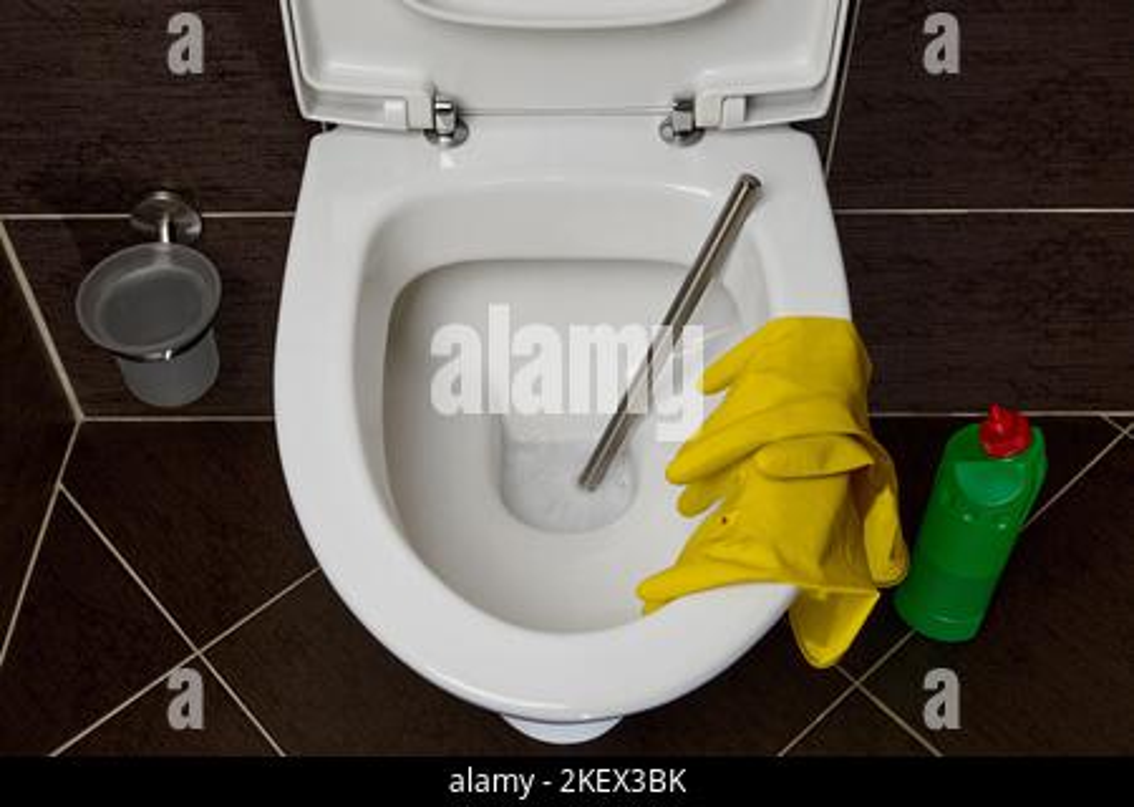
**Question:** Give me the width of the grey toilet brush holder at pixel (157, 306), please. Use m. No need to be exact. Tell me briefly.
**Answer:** 0.1 meters or so.

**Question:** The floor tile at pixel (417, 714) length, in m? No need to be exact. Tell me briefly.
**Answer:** Maybe 0.5 meters.

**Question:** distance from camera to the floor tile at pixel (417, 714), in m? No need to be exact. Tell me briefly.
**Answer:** Approximately 1.7 meters.

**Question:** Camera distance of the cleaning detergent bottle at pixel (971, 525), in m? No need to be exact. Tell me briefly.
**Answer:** Looks like 1.6 meters.

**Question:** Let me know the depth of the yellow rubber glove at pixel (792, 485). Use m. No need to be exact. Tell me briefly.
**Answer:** The depth is 1.4 meters.

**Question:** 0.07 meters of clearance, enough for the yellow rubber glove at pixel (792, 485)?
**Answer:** No.

